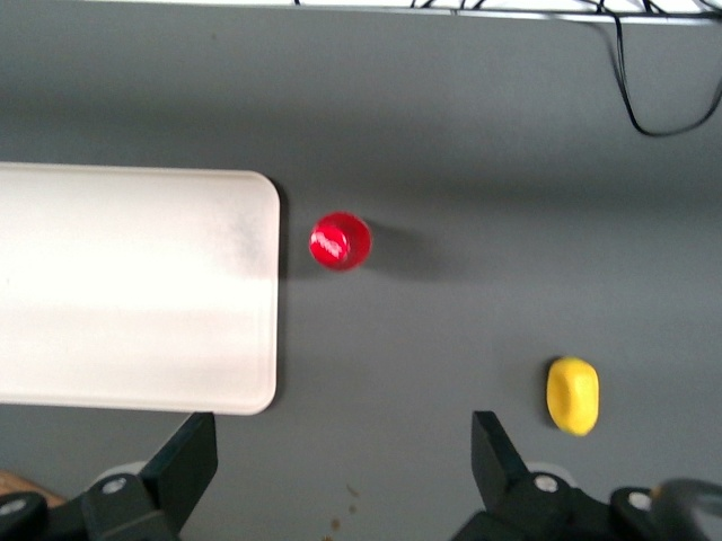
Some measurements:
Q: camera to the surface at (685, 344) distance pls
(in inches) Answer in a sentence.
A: I'd say 19.0 inches.
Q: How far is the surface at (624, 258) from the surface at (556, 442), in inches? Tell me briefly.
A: 8.7 inches or so.
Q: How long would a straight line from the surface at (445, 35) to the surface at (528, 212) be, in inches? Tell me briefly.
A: Roughly 8.2 inches.
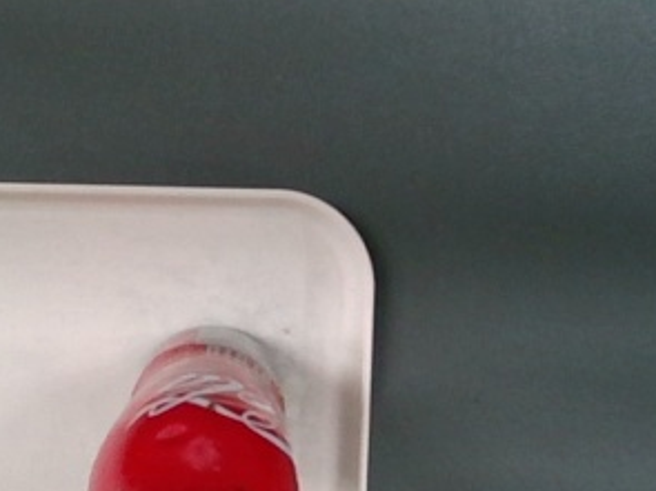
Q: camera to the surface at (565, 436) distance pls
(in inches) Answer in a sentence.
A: I'd say 12.8 inches.
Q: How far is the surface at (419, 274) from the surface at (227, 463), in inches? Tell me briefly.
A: 6.1 inches or so.
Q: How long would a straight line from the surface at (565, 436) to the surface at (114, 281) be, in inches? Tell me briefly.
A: Roughly 6.9 inches.
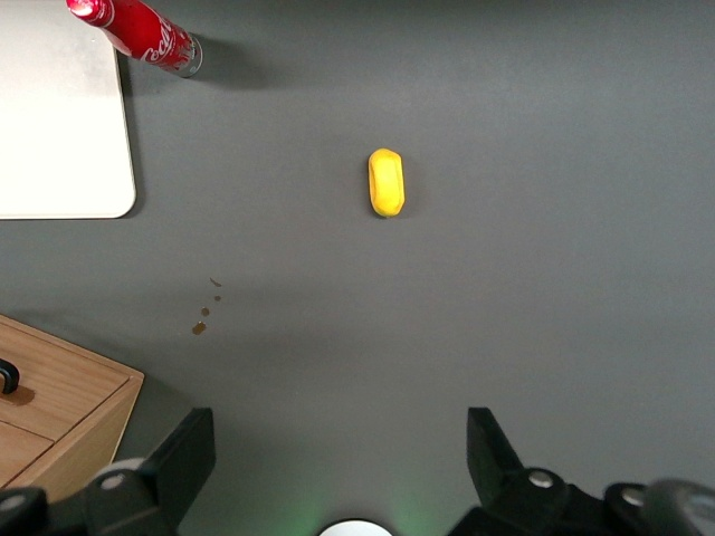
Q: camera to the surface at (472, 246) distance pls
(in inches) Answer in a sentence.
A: I'd say 22.8 inches.
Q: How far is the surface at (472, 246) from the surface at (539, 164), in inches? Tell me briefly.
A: 5.3 inches or so.
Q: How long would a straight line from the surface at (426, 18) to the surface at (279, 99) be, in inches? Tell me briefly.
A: Roughly 7.9 inches.
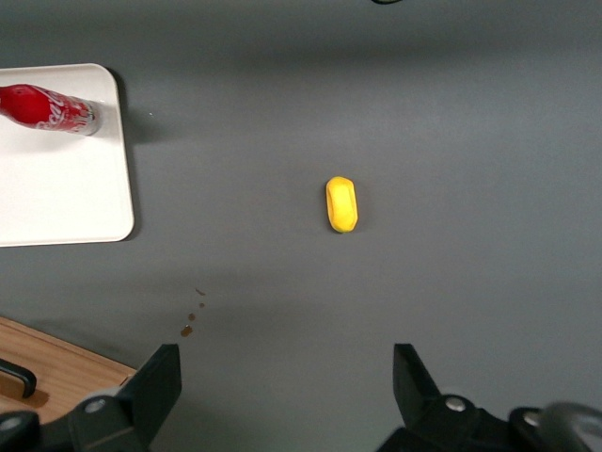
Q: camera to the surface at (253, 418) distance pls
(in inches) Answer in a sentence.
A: I'd say 24.5 inches.
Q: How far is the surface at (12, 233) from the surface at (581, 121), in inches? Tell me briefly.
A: 35.5 inches or so.
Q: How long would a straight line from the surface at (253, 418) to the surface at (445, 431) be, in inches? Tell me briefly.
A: Roughly 24.4 inches.
